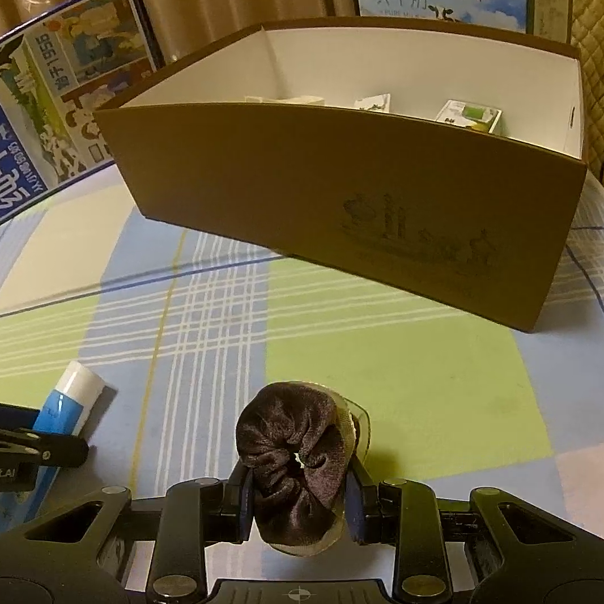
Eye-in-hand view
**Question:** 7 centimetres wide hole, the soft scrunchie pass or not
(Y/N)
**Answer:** Y

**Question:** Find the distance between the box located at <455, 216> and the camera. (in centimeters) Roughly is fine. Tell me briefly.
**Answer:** In this image, the depth of the box located at <455, 216> is roughly 19 centimetres.

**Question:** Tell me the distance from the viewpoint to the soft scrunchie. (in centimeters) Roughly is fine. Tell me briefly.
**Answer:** The soft scrunchie lies at roughly 13 centimetres from the camera.

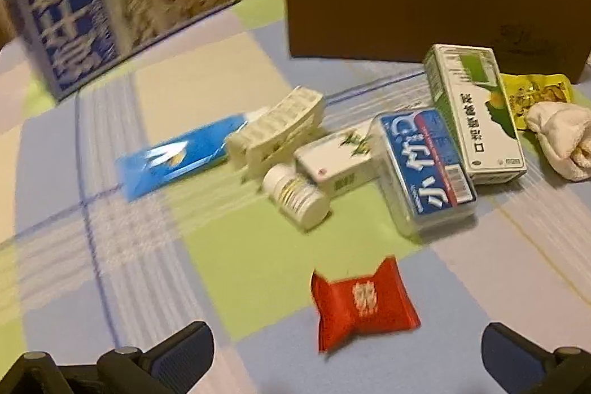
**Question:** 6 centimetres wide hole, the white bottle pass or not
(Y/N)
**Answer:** Y

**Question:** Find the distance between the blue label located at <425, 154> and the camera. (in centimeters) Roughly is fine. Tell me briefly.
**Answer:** In this image, the depth of the blue label located at <425, 154> is roughly 29 centimetres.

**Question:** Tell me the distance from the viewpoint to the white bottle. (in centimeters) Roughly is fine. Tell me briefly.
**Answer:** The white bottle lies at roughly 29 centimetres from the camera.

